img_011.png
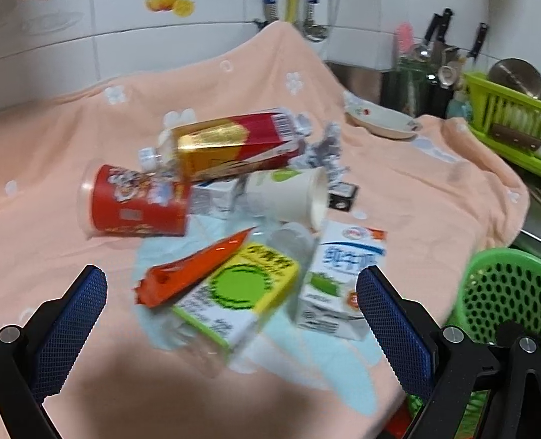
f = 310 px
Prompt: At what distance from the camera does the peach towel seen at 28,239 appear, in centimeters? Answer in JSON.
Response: {"value_cm": 29.9}

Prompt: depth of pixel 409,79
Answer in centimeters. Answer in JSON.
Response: {"value_cm": 72.2}

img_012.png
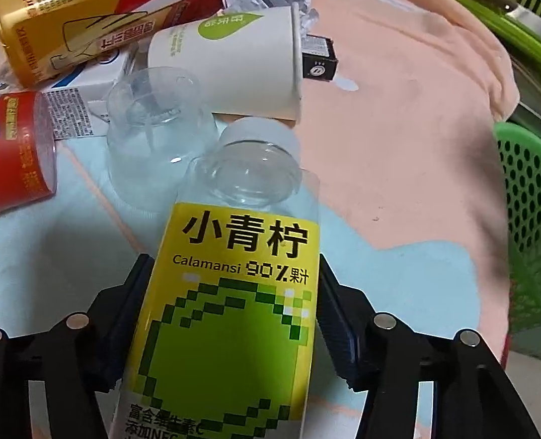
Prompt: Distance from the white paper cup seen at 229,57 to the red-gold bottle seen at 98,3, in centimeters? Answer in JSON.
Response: {"value_cm": 7.2}

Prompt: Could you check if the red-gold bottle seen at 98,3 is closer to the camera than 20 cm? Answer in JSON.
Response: {"value": true}

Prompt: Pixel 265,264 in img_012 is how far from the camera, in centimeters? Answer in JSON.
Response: {"value_cm": 9.4}

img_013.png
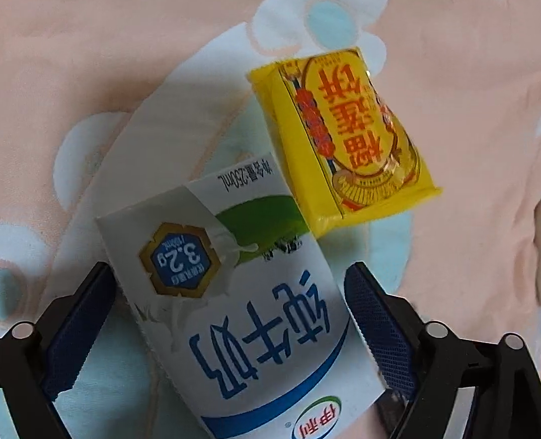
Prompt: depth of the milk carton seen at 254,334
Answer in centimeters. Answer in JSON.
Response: {"value_cm": 8.8}

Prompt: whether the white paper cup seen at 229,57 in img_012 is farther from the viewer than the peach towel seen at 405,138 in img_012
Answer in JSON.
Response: {"value": false}

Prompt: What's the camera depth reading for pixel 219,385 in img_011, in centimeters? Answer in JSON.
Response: {"value_cm": 20.6}

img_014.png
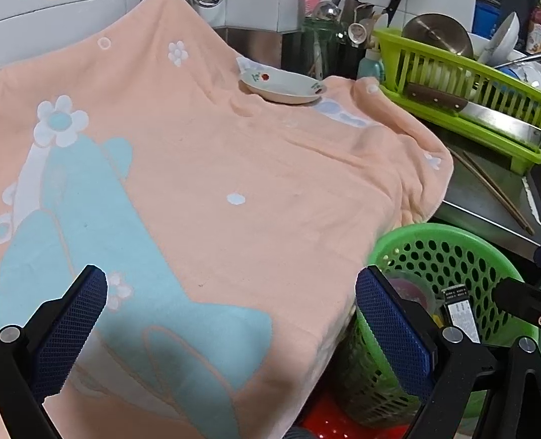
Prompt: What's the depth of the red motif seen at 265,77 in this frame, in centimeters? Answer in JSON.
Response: {"value_cm": 65.9}

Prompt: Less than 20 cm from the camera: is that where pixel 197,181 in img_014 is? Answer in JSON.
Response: {"value": false}

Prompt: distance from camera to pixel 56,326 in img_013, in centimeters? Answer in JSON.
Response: {"value_cm": 6.7}

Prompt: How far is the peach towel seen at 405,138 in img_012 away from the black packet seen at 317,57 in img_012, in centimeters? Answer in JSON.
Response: {"value_cm": 8.5}

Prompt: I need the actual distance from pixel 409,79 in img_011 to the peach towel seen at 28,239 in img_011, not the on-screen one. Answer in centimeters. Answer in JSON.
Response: {"value_cm": 90.1}

